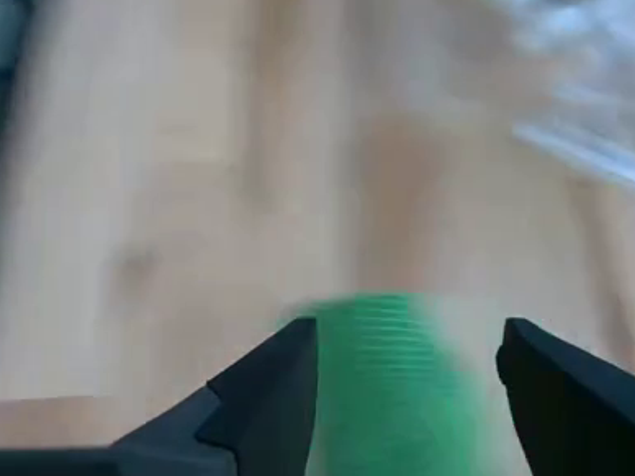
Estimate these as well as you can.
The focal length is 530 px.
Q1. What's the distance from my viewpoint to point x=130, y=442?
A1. Its depth is about 62 millimetres.

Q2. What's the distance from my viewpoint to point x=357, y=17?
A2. Its depth is about 254 millimetres.

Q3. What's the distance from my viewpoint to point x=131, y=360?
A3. Its depth is about 190 millimetres.

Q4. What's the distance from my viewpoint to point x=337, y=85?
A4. Its depth is about 236 millimetres.

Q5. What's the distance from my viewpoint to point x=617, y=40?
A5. Its depth is about 228 millimetres.

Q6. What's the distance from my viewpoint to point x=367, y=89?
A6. Its depth is about 233 millimetres.

